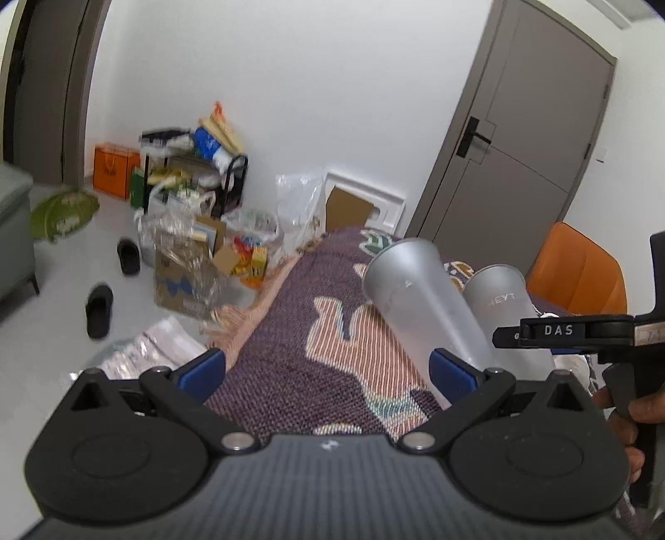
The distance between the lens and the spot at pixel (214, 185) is 154 centimeters.
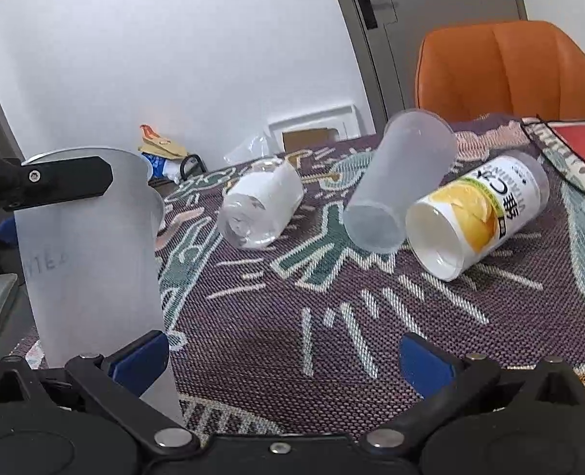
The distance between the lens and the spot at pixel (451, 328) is 21 centimeters.
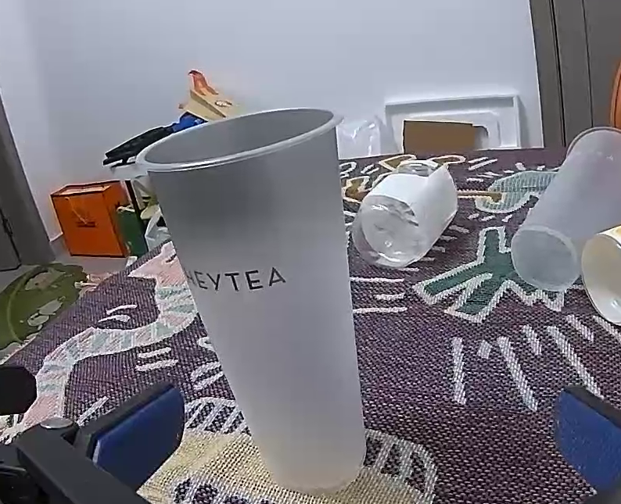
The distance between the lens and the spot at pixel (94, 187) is 258 centimeters.
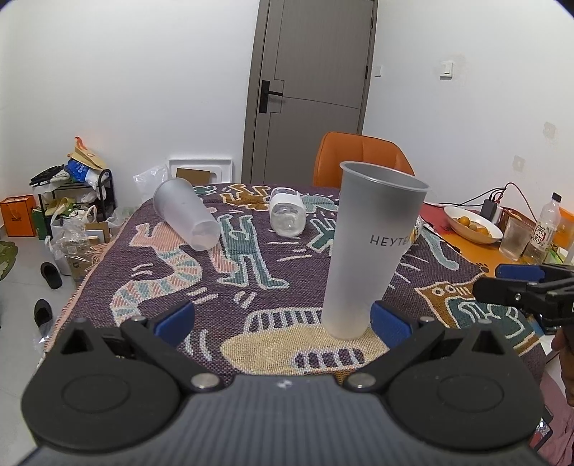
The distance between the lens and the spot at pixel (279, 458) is 4 centimeters.
